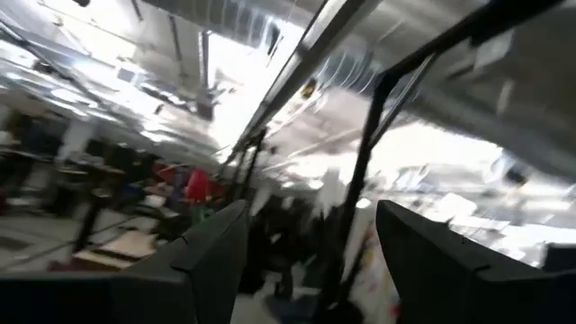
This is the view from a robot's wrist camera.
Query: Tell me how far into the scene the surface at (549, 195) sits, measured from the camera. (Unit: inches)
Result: 110.5 in, roughly.
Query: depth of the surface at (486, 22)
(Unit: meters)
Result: Somewhere near 0.477 m.
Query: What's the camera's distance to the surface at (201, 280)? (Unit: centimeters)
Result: Roughly 6.1 cm.
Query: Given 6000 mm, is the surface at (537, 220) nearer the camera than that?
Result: Yes.
